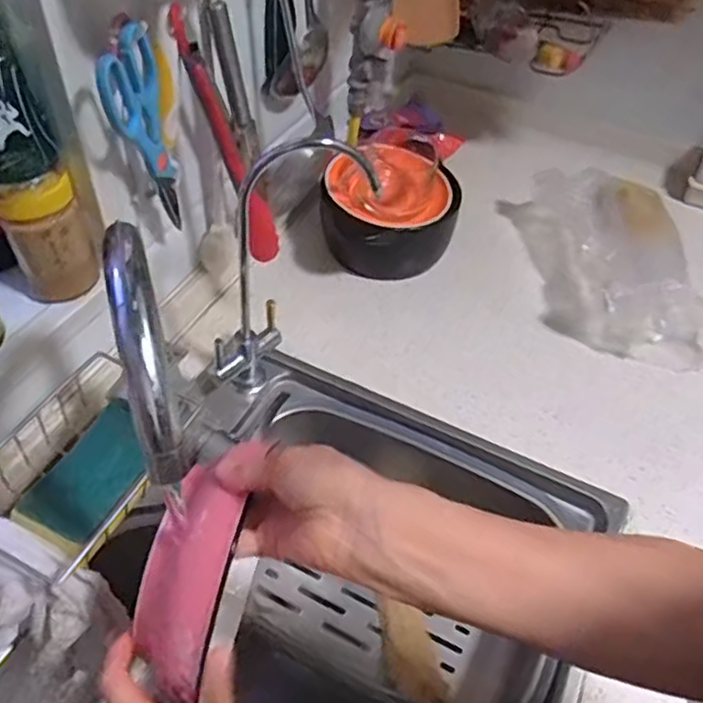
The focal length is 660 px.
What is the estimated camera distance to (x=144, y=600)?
40.1 cm

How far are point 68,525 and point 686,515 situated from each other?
55.1 centimetres

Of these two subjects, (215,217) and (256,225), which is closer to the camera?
(256,225)

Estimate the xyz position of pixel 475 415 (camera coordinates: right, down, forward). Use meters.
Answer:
(0.132, 0.069, 0.702)

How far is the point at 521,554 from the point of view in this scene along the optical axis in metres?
0.34

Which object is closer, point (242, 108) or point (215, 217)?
point (242, 108)

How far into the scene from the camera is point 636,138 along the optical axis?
106.4 cm

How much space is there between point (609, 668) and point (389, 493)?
145mm

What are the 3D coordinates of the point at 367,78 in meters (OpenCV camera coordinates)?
(0.020, -0.341, 0.823)

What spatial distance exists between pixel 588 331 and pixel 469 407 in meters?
0.20

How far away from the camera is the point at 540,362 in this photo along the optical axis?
2.486 ft

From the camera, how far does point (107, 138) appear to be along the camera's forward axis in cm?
56.4

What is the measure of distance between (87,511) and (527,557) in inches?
12.36

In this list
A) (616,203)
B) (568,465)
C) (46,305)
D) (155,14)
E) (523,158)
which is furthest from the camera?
(523,158)

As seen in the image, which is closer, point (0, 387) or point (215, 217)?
point (0, 387)

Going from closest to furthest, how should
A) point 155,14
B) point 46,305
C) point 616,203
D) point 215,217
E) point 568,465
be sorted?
point 155,14 → point 46,305 → point 568,465 → point 215,217 → point 616,203

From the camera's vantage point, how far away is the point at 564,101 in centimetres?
111.9

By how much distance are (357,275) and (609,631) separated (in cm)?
58.2

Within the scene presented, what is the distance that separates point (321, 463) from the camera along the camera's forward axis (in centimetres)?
36.1

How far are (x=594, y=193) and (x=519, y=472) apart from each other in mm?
410

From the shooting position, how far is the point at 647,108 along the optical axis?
1.05 meters

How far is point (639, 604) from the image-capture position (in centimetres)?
33.1

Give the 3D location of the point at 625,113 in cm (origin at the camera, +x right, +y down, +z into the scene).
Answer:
(45.1, -39.2, 108.6)
